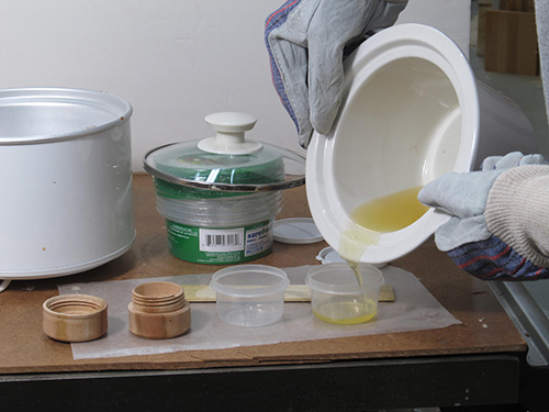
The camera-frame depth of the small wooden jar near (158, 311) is one hundred six centimetres.
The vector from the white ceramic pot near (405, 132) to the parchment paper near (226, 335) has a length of twenty-eight centimetres.
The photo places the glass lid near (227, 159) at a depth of one hundred twenty-one centimetres.
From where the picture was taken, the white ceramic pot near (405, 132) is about one hundred seventeen centimetres away.
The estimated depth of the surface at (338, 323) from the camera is one hundred nine centimetres.
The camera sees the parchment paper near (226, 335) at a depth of one hundred seven centimetres.
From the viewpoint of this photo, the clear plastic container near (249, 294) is one hundred nine centimetres away.
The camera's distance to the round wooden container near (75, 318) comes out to one hundred four centimetres.
